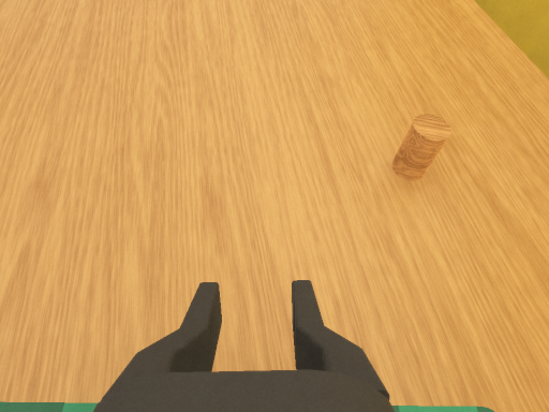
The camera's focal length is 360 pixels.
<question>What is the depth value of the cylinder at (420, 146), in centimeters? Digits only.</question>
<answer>27.9</answer>
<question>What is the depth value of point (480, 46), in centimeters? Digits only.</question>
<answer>44.5</answer>
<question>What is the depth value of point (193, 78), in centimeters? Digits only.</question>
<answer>36.7</answer>
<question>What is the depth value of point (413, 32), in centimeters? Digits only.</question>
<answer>45.2</answer>
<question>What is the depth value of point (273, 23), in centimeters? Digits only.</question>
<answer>44.0</answer>
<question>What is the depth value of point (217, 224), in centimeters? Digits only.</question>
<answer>27.1</answer>
